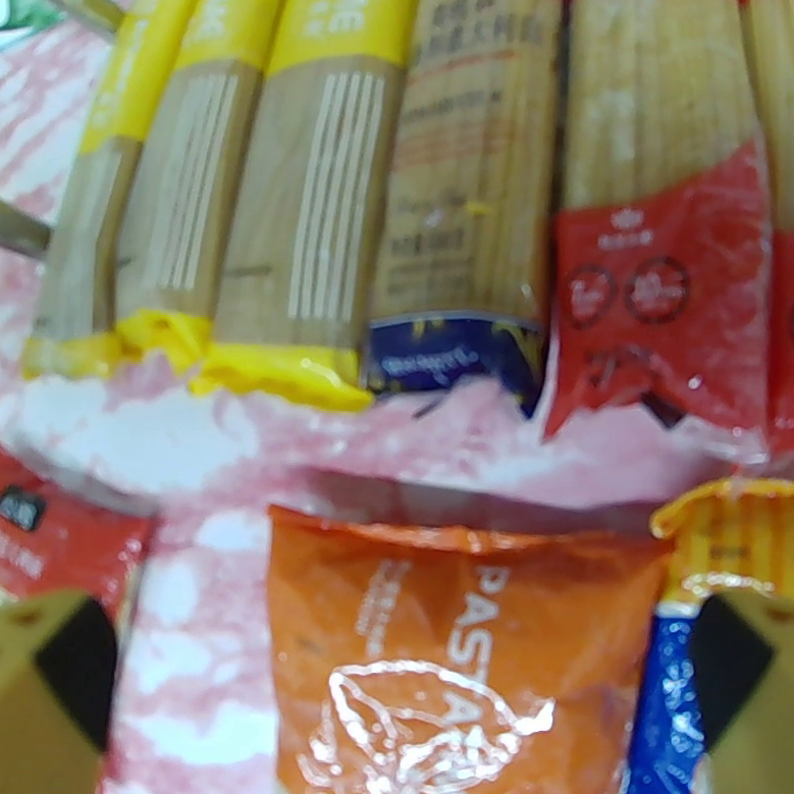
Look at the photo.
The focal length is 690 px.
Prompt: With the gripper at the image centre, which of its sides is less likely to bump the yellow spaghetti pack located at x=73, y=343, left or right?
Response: Right.

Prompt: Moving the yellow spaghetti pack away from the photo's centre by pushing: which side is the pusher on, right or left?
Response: Right.

